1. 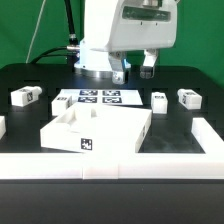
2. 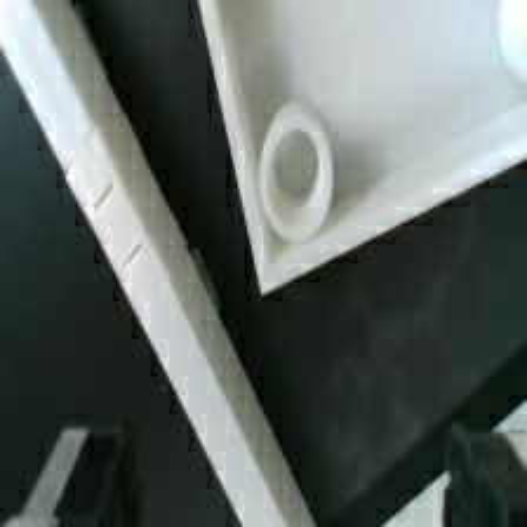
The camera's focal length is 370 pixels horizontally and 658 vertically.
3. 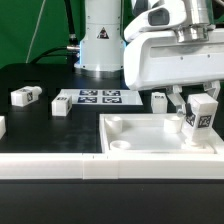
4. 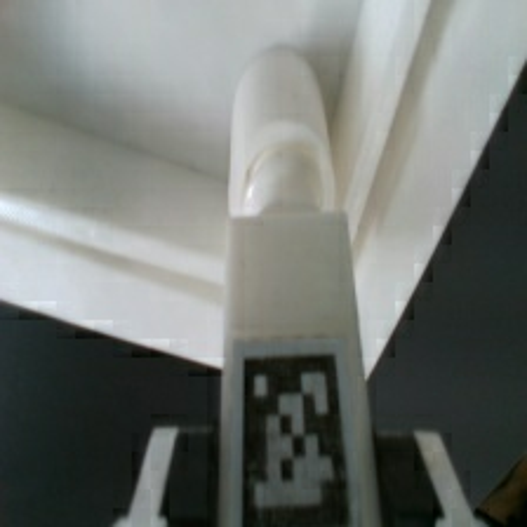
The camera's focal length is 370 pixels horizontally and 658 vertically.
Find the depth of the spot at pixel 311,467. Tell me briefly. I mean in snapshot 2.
Close to 8.6 inches.
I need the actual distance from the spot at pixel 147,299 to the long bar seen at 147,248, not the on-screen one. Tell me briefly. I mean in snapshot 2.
Roughly 0.6 inches in a straight line.
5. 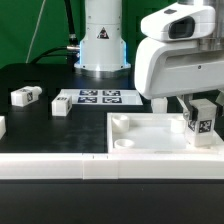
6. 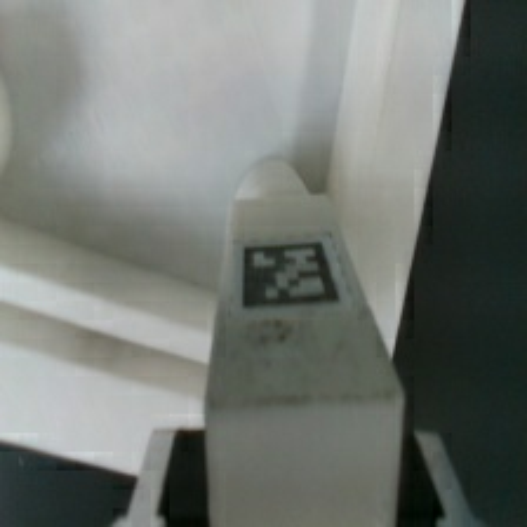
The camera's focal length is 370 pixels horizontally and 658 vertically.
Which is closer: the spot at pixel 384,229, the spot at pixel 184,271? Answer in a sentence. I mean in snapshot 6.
It's the spot at pixel 384,229.
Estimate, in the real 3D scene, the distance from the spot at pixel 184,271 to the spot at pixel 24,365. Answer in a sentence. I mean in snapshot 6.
The distance is about 2.2 inches.
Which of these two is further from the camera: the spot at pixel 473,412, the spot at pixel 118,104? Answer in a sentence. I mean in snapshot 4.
The spot at pixel 473,412 is more distant.
